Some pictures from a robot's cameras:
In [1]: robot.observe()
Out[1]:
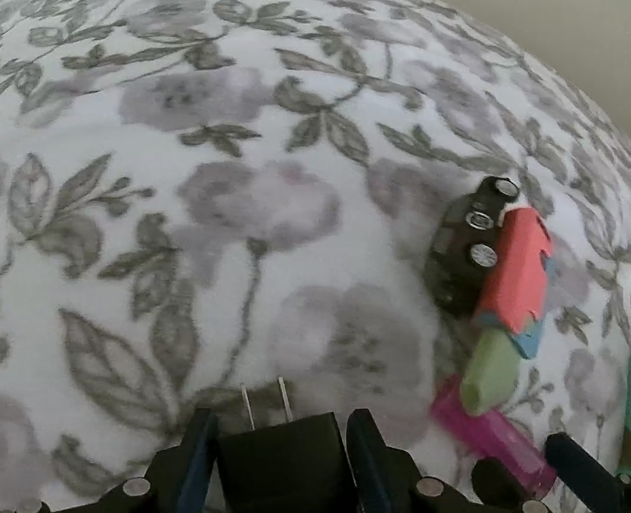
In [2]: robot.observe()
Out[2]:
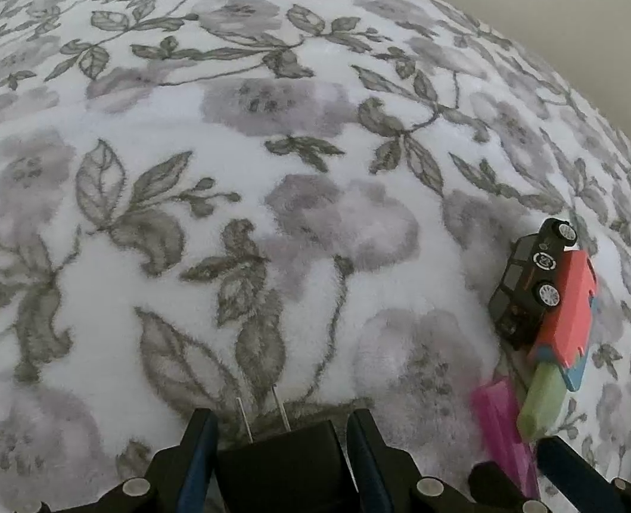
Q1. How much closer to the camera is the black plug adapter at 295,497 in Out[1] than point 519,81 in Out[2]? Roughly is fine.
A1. 0.18 m.

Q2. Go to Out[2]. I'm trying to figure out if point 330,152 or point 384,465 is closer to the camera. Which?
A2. Point 384,465.

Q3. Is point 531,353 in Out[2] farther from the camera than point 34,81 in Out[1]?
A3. Nope.

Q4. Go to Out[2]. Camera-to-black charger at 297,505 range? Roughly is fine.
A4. 0.09 m.

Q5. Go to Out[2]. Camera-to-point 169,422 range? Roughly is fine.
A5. 0.11 m.

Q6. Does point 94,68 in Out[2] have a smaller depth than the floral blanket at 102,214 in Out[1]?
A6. Nope.

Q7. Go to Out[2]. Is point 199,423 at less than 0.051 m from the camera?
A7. Nope.

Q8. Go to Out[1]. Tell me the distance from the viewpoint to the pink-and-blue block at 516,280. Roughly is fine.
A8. 0.14 m.

